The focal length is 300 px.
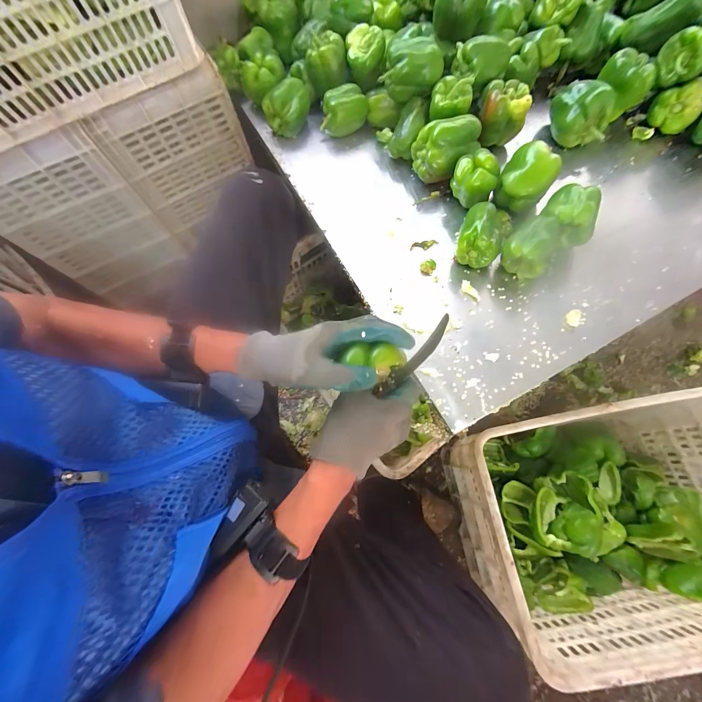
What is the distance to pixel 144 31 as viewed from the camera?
51.1 cm

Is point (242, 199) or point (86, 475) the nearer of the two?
point (86, 475)

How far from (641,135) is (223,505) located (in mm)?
1002

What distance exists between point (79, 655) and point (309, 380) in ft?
0.79

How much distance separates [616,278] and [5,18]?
1.01 m

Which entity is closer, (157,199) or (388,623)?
(388,623)

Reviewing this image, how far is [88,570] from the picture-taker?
0.625 ft

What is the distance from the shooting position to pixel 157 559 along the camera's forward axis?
241 millimetres

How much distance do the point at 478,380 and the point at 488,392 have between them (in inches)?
0.91

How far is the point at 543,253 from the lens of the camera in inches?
18.47

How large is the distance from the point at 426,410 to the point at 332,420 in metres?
0.28

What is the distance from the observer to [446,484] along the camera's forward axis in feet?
2.45

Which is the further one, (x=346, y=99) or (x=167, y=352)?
(x=346, y=99)

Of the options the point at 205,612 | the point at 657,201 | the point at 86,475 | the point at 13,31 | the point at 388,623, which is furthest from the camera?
the point at 657,201

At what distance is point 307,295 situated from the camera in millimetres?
805

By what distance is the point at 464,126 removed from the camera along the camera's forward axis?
21.42 inches

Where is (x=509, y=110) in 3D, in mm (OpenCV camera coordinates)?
(299, -452, 565)

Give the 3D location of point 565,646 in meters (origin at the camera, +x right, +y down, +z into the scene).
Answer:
(0.338, 0.466, 0.474)

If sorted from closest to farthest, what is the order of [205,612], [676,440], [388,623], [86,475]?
[86,475] → [205,612] → [388,623] → [676,440]

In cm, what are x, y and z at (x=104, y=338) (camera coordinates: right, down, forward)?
(-26.7, -1.4, 32.4)

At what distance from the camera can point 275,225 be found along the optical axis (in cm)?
50.1

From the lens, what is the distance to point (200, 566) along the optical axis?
286 millimetres

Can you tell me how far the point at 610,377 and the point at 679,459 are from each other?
227 millimetres
